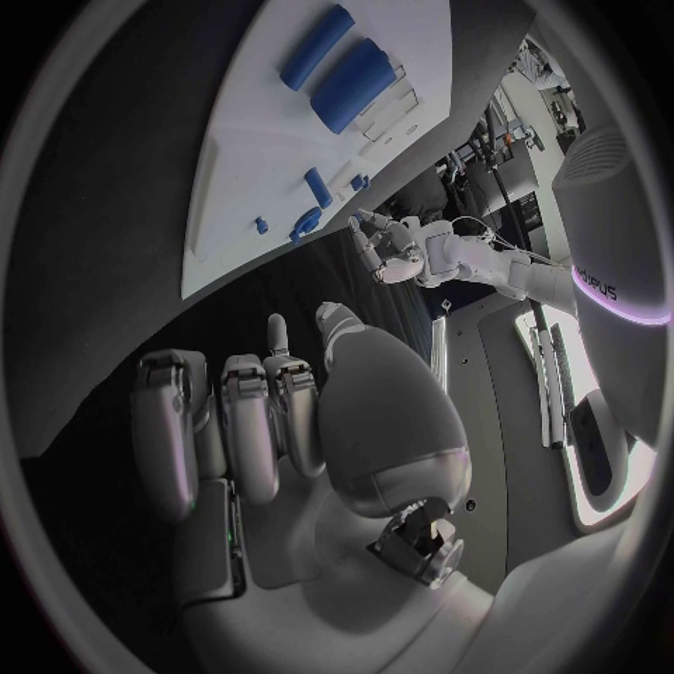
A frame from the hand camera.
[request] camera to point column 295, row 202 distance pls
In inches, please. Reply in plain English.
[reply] As far as I can tell, point column 295, row 202 is 9.0 inches from the camera.
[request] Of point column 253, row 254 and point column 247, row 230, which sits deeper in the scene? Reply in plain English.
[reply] Of the two, point column 253, row 254 and point column 247, row 230, the farther is point column 253, row 254.
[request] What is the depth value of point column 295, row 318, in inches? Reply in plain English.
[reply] Point column 295, row 318 has a depth from the camera of 28.2 inches.
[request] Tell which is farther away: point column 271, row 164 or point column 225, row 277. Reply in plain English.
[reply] Between point column 271, row 164 and point column 225, row 277, the more distant from the lens is point column 225, row 277.
